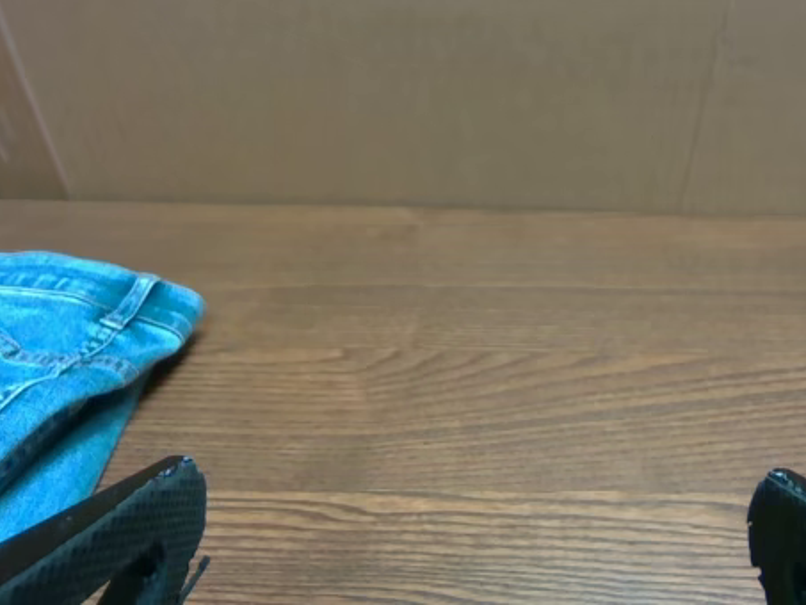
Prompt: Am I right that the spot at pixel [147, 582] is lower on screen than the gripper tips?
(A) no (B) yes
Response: B

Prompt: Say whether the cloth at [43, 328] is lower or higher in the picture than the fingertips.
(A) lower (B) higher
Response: B

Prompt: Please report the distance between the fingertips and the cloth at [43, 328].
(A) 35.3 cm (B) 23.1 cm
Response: A

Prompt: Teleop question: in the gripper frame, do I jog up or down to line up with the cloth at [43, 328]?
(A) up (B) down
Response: B

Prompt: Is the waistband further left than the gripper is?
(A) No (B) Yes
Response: B

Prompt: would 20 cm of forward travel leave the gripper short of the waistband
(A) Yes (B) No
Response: A

